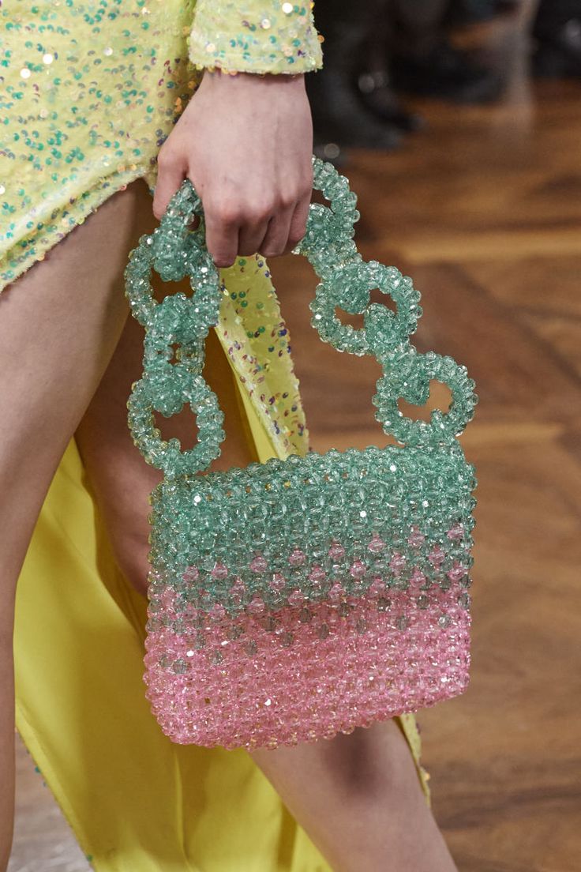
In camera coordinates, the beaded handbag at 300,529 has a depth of 116.6 cm.
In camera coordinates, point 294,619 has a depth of 120.2 cm.
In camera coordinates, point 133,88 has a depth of 112.1 cm.
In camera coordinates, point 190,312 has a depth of 113.1 cm.
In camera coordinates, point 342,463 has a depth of 117.7 cm.
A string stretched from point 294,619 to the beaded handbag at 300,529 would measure 6.8 cm.
